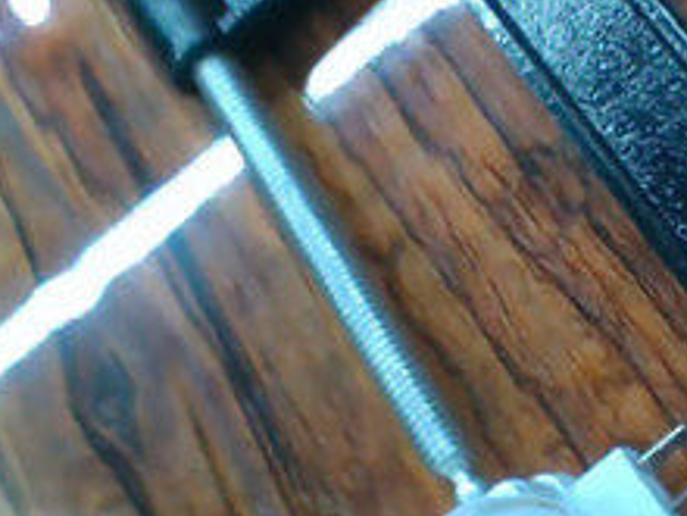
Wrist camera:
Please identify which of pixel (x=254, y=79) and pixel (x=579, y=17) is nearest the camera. pixel (x=579, y=17)
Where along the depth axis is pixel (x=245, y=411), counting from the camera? It's 0.458 m away.
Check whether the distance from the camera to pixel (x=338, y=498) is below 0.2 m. No.
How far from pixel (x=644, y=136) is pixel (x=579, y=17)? Approximately 0.042 m.
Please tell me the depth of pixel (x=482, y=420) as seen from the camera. About 0.412 m.
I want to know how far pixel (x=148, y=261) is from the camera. Maybe 0.488 m.
